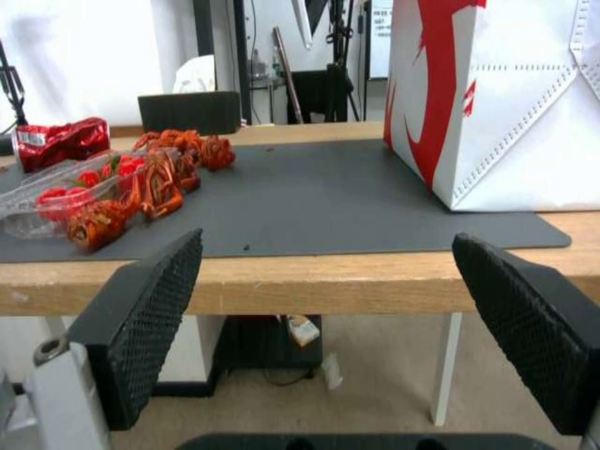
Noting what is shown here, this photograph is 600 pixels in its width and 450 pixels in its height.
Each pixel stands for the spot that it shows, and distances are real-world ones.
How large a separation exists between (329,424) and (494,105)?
97.1cm

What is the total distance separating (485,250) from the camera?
101mm

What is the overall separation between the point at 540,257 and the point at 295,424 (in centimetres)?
97.2

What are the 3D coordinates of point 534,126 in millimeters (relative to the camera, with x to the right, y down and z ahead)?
(195, -63, 251)

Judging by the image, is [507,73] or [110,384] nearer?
[110,384]

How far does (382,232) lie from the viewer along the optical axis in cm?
25.3

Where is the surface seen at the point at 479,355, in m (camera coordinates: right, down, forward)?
(0.715, 0.389, 1.206)

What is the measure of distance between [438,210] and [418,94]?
110mm

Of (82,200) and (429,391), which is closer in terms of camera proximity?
(82,200)

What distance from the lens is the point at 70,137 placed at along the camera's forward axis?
53.1 centimetres

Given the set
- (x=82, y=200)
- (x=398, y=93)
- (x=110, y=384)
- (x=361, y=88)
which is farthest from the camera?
(x=361, y=88)

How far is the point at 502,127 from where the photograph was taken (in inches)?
9.88

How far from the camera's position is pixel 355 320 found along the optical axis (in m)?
1.420

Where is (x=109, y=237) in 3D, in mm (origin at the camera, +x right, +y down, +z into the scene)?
(-169, 7, 265)

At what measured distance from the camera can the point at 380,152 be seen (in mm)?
496

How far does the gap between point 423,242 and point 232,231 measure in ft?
0.529

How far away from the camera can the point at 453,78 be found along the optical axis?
10.32 inches

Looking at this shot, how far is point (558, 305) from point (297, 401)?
1.124 meters

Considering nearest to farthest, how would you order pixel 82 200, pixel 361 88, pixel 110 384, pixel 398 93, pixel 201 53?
pixel 110 384 < pixel 82 200 < pixel 398 93 < pixel 201 53 < pixel 361 88

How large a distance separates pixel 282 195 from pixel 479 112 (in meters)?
0.201

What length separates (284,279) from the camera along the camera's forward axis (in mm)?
206

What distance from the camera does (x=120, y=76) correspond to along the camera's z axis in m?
0.787

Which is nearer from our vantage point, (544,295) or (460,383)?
(544,295)
